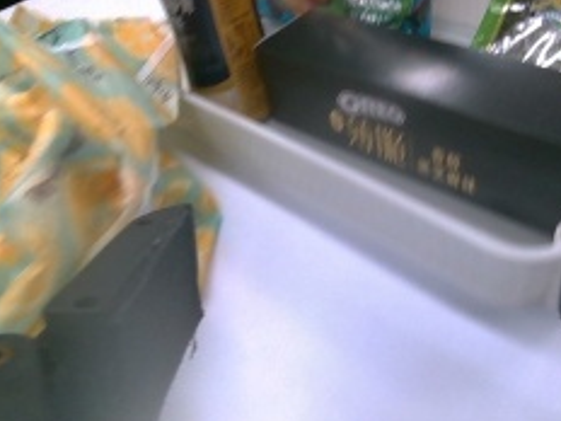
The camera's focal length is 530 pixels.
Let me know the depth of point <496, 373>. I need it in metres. approx. 0.192 metres
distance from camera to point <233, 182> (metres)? approx. 0.300 metres
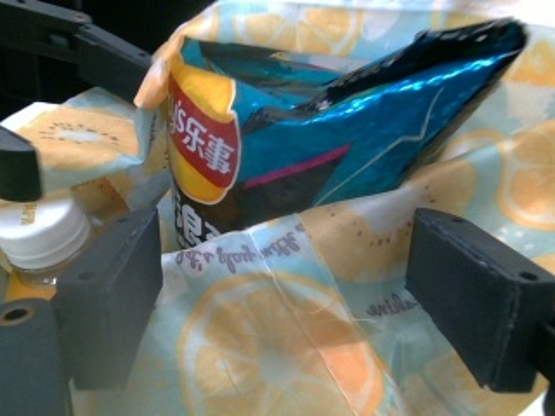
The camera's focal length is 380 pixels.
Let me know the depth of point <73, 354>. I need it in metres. approx. 0.066 metres
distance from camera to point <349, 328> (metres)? approx. 0.125 metres
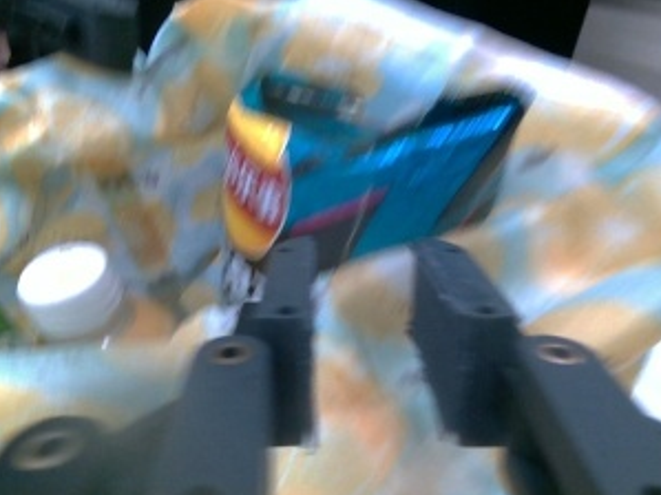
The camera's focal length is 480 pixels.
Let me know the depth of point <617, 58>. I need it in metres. approx. 1.412 metres
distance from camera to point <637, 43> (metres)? approx. 1.349 metres
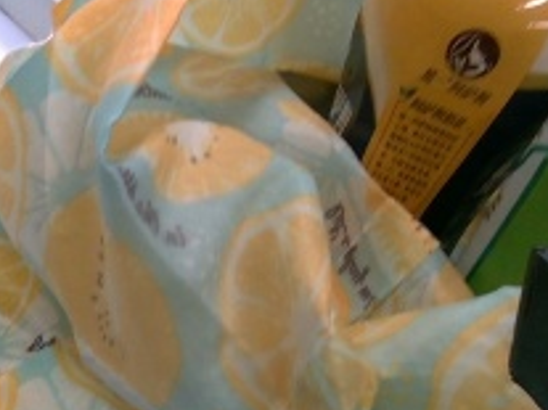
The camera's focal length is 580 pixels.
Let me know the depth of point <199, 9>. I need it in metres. approx. 0.160 metres
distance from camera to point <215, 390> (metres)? approx. 0.100 metres
